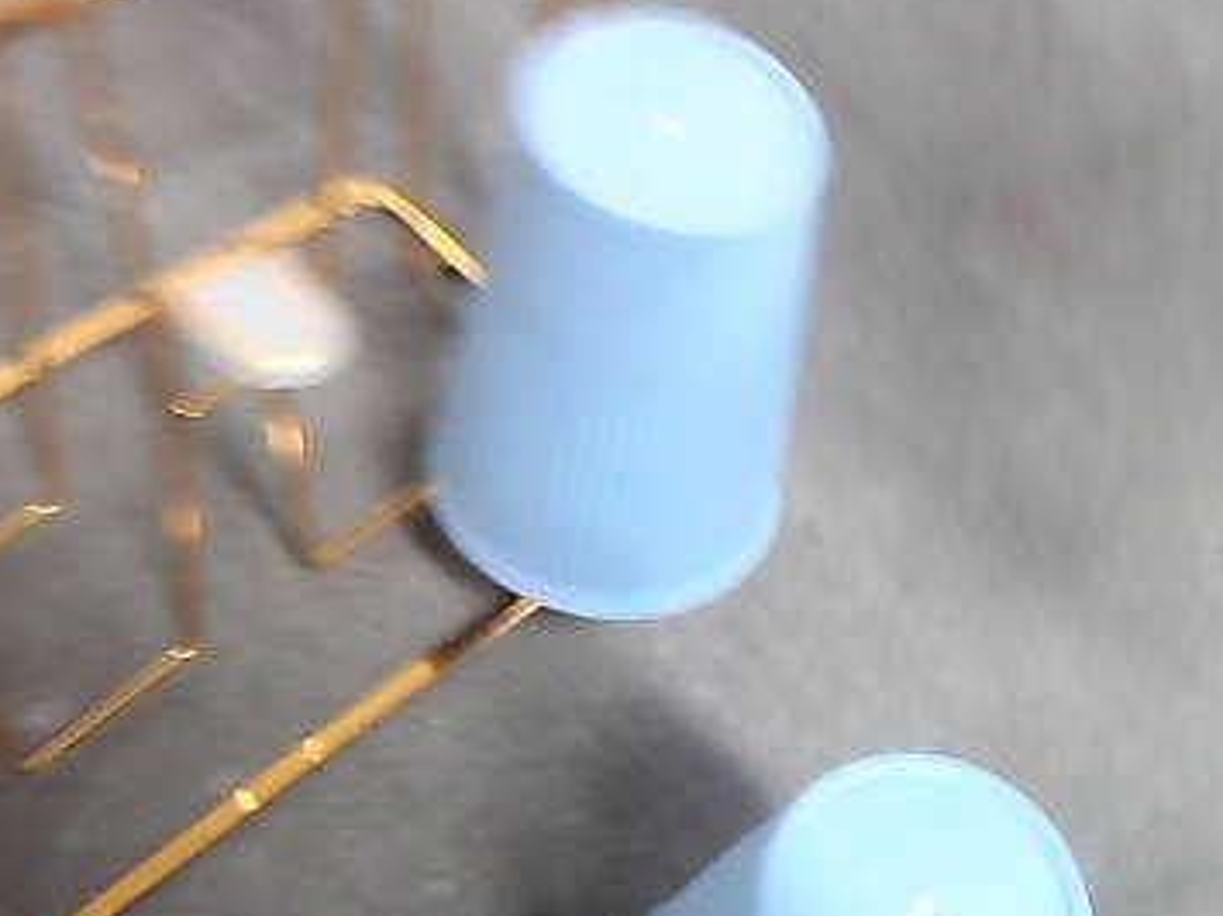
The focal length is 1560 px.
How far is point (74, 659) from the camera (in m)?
0.37
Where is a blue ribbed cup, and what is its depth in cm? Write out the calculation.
Pixel: (608, 449)
Edges: (585, 615), (671, 12)
Apparent size = √((671 − 585)² + (615 − 12)²) = 609 px
Real size ≈ 12.8 cm
Depth = focal length × real size / apparent size = 1560 × 12.8 / 609 = 32.8 cm
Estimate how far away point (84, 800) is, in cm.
35.6
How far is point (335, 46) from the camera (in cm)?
47.1
